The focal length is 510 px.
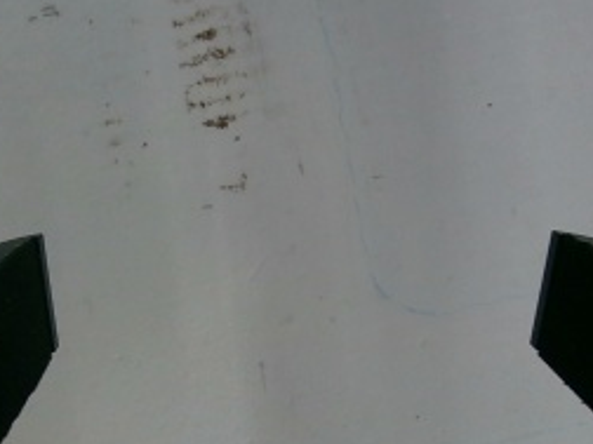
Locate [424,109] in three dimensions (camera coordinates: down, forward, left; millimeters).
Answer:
(-58, 273, -65)

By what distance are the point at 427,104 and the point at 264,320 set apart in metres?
0.139

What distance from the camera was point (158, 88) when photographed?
0.828ft

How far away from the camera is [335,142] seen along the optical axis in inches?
10.45

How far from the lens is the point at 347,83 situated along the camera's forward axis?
0.267 meters

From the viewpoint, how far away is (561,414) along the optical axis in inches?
11.04

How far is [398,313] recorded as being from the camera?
0.269 meters

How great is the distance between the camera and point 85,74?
247 mm

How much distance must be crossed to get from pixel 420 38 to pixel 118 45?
0.155m

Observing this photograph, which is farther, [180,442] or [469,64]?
[469,64]

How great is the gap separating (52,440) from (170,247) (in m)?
0.113

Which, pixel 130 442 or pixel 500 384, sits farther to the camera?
pixel 500 384

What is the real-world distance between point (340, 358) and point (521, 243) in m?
0.111

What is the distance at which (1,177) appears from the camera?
24.0 cm

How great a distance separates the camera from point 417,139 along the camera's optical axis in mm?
272

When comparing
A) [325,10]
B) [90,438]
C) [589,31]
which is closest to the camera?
[90,438]

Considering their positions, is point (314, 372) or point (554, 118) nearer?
point (314, 372)

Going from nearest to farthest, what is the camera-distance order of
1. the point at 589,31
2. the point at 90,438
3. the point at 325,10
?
the point at 90,438 → the point at 325,10 → the point at 589,31

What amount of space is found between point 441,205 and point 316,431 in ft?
0.431

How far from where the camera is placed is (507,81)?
11.01 inches

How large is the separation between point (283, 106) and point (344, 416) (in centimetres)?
16.1

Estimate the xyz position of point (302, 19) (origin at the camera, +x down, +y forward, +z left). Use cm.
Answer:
(-10.4, 26.4, -0.2)

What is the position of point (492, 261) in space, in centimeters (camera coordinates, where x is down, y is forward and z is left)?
(2.1, 27.7, -10.0)
